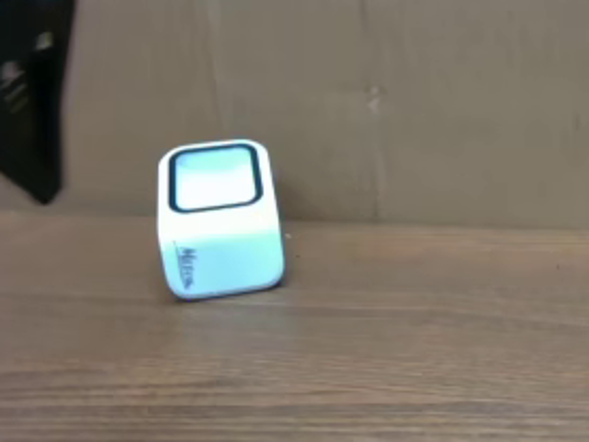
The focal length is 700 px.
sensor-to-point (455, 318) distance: 48.1cm
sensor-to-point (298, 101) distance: 64.0cm
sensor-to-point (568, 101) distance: 55.0cm
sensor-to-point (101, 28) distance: 68.5cm
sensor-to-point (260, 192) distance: 55.9cm
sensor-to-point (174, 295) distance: 56.8cm
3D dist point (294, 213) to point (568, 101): 27.7cm
